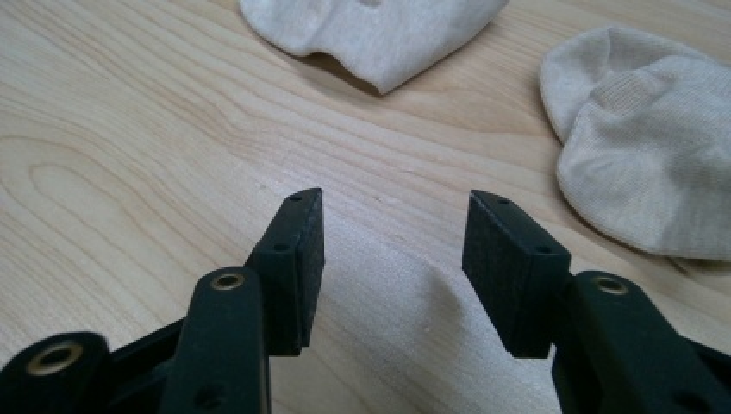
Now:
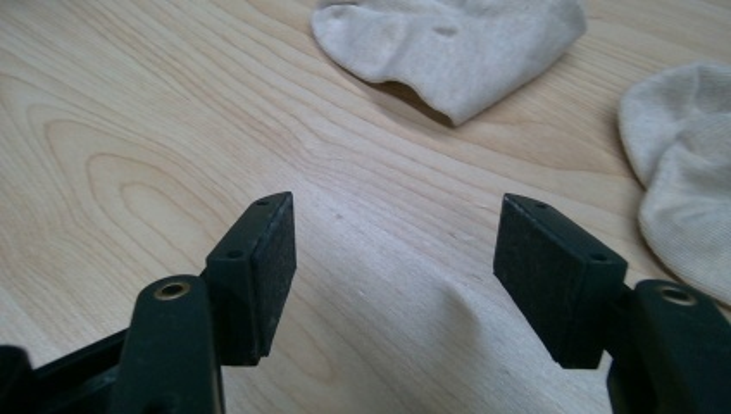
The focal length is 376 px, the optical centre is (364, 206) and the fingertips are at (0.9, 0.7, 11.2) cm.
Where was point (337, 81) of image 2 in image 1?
[264, 57]
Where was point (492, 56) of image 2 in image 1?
[415, 24]
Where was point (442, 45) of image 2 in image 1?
[367, 16]
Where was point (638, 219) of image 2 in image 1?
[556, 174]
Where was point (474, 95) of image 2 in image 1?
[398, 63]
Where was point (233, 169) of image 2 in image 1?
[154, 146]
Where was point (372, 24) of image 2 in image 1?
out of view
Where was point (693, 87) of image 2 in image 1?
[606, 49]
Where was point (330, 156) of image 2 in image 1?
[255, 129]
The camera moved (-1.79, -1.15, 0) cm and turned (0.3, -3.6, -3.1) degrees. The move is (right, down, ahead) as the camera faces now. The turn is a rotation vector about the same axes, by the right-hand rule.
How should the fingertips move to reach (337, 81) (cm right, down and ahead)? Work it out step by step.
Match in image 1: (264, 57)
Lens distortion: small
With the camera's turn undone = (264, 57) rotated by (-0.3, 3.6, 3.1) degrees = (297, 57)
Disparity in x = 297 - 337 = -40 px
Pixels from centre = 297 - 364 = -67 px
Depth = (focal length × move right - pixels from centre × move ahead) / disparity = (376 × (-1.79) - (-67) × 0) / (-40) = (-673.04 - 0) / (-40) = -673.04 / (-40) = 16.8 cm
Right of the camera = (x - centre x) × depth / focal length = (337 - 364) × 16.8 / 376 = -1.2 cm
Down from the camera = (y - centre y) × depth / focal length = (81 - 206) × 16.8 / 376 = -5.6 cm
From the fingertips = (right, down, depth) - fingertips = (-1.2, -5.6, 16.8) - (0.9, 0.7, 11.2) = (-2.1, -6.3, 5.6) cm
If I closed now, would that point be between the fingertips? no
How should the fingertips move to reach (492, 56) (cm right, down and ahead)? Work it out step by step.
Match in image 1: (415, 24)
Lens distortion: small
With the camera's turn undone = (415, 24) rotated by (-0.3, 3.6, 3.1) degrees = (449, 28)
Disparity in x = 449 - 492 = -43 px
Pixels from centre = 449 - 364 = 85 px
Depth = (focal length × move right - pixels from centre × move ahead) / disparity = (376 × (-1.79) - 85 × 0) / (-43) = (-673.04 - 0) / (-43) = -673.04 / (-43) = 15.7 cm
Right of the camera = (x - centre x) × depth / focal length = (492 - 364) × 15.7 / 376 = 5.3 cm
Down from the camera = (y - centre y) × depth / focal length = (56 - 206) × 15.7 / 376 = -6.3 cm
From the fingertips = (right, down, depth) - fingertips = (5.3, -6.3, 15.7) - (0.9, 0.7, 11.2) = (4.4, -7.0, 4.5) cm
If I closed now, would that point be between the fingertips? no
